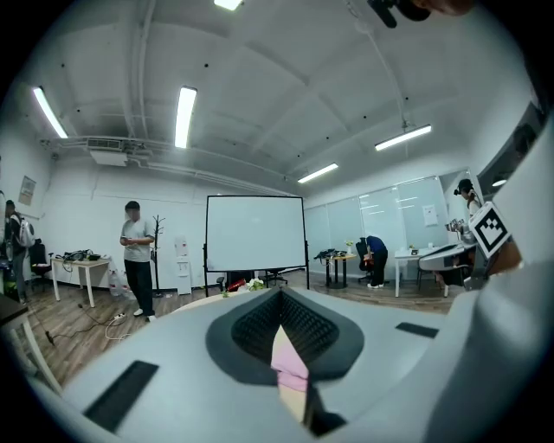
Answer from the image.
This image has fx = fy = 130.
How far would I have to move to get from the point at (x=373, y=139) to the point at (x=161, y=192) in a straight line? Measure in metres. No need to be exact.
My estimate is 5.4 metres.
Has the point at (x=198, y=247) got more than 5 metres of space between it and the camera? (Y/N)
N.
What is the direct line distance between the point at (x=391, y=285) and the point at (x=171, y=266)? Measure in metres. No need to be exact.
Estimated: 4.9 metres.
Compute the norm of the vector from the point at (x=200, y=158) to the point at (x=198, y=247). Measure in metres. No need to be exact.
Around 2.3 metres.
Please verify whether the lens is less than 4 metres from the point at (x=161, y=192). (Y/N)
Y.
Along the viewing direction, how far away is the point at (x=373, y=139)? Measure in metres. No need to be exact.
2.6 metres from the camera.
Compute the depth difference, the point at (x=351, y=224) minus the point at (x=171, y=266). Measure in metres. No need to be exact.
1.2 metres more distance.
